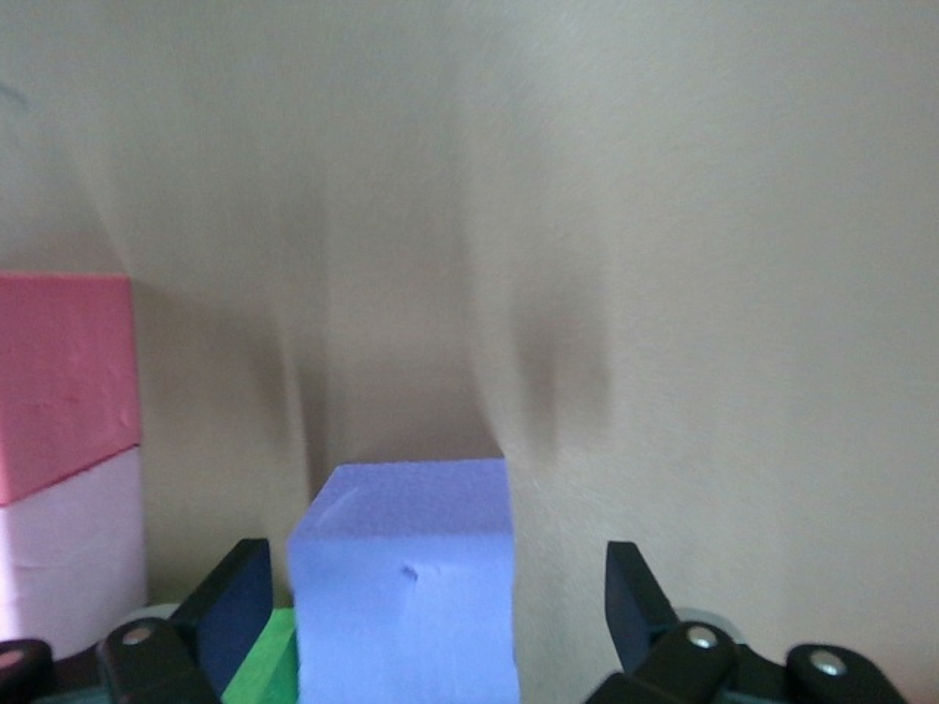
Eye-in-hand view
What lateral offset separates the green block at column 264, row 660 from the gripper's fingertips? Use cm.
left by 5.7
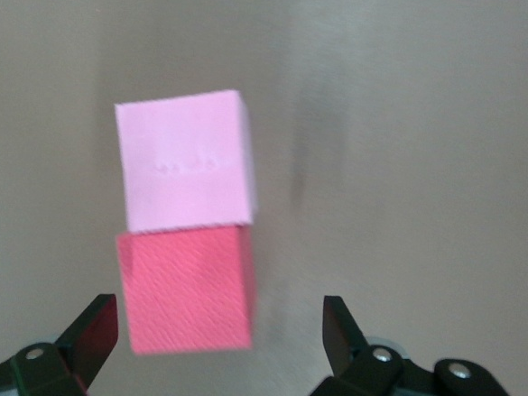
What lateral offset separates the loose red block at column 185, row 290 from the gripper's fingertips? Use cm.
left by 1.7
